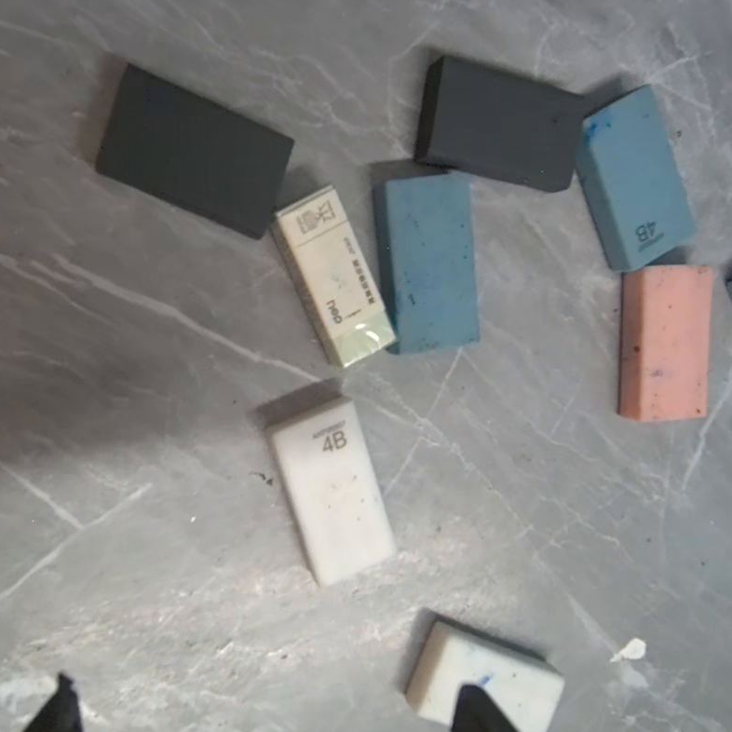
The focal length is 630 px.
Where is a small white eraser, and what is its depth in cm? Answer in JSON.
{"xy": [320, 444], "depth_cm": 16.8}
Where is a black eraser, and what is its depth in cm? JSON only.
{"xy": [202, 157], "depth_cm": 15.4}
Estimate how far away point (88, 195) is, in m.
0.159
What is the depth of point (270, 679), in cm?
18.2
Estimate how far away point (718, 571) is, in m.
0.213
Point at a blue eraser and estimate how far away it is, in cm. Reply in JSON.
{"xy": [630, 177], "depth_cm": 18.1}
